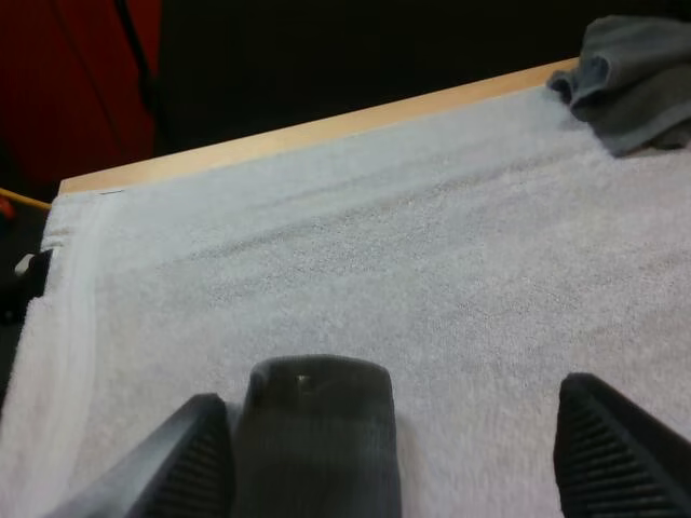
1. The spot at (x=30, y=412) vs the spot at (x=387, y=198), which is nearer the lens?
the spot at (x=30, y=412)
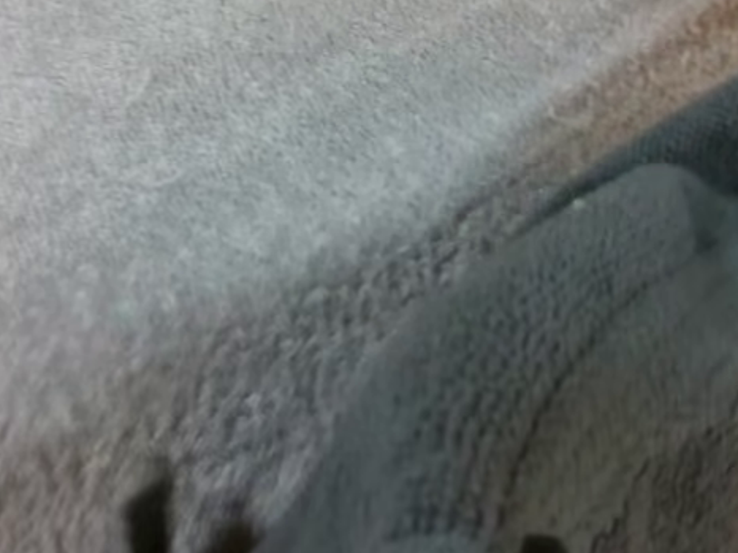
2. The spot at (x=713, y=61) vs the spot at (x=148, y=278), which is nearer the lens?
the spot at (x=148, y=278)
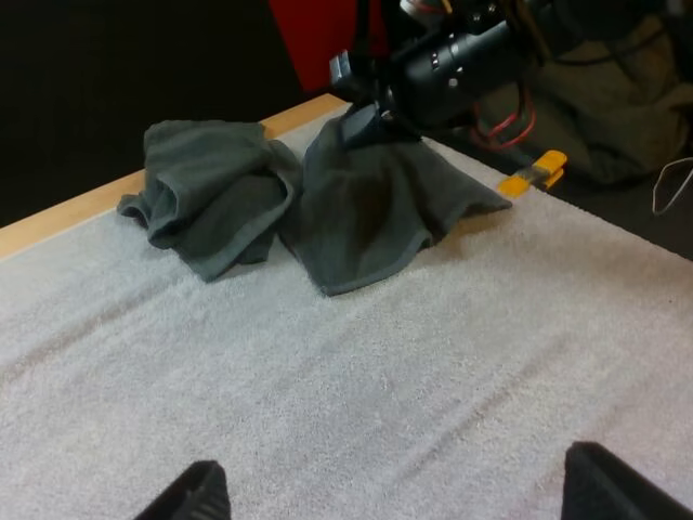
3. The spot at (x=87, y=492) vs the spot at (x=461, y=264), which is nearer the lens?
the spot at (x=87, y=492)
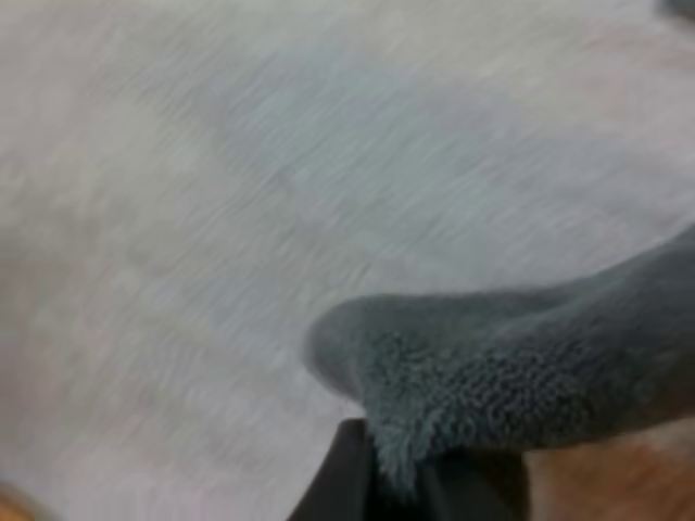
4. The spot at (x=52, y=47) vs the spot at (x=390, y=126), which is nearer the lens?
the spot at (x=390, y=126)
